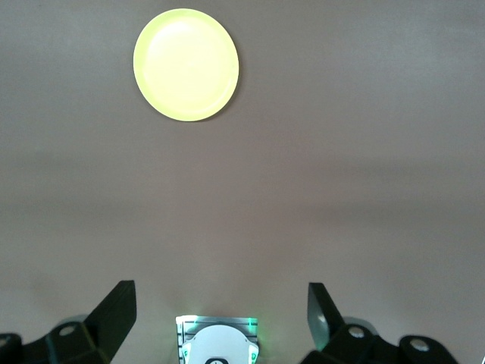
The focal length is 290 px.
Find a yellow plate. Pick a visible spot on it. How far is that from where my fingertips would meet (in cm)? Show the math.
Where the fingertips would meet: at (225, 290), depth ≈ 16.4 cm
Yellow plate: at (186, 64), depth ≈ 52.5 cm
Ahead = object depth - fingertip depth = 52.5 - 16.4 = 36.1 cm
Right of the fingertips ≈ -9.4 cm
Down from the fingertips ≈ -27.4 cm
Total distance = √(ahead² + right² + down²) = √(36.1² + (-9.4)² + (-27.4)²) = 46.3 cm
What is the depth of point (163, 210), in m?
0.616
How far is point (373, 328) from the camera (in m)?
0.704
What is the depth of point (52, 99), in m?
0.549
